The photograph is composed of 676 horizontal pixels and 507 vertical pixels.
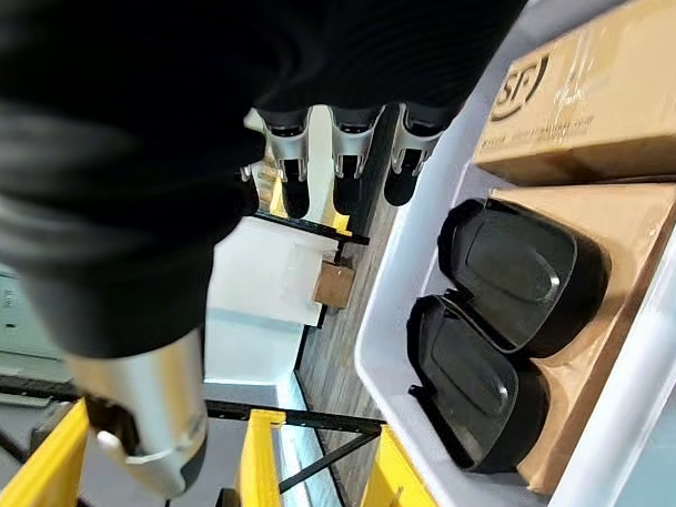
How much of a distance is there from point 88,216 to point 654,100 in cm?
39.5

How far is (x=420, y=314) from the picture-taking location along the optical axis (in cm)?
52.3

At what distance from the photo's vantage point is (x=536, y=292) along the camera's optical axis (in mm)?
337

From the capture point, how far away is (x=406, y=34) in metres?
0.07

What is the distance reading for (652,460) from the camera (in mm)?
228

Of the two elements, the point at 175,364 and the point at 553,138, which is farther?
the point at 553,138

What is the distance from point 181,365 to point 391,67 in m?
0.07

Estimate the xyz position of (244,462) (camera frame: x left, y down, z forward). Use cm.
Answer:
(18.5, 41.4, 67.2)

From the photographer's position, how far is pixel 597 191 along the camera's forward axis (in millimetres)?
339

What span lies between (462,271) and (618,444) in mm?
261

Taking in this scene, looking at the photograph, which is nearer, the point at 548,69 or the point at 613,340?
the point at 613,340

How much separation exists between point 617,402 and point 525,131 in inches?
12.05

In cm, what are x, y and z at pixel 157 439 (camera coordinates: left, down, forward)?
(3.7, 3.8, 6.8)

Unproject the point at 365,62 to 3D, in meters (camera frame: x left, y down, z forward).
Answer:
(-0.005, -0.038, 0.072)

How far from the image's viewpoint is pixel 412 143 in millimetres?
135

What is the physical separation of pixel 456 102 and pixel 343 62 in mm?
35

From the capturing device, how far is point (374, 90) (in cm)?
8.0

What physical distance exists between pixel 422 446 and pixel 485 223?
0.874 ft

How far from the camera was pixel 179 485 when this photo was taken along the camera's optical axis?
80 mm

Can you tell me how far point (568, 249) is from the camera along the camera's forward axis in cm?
31.4

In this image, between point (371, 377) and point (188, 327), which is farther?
point (371, 377)

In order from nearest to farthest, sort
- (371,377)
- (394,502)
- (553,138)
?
(553,138) < (371,377) < (394,502)

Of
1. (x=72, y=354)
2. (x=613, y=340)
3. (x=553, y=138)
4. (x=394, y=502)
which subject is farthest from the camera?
(x=394, y=502)
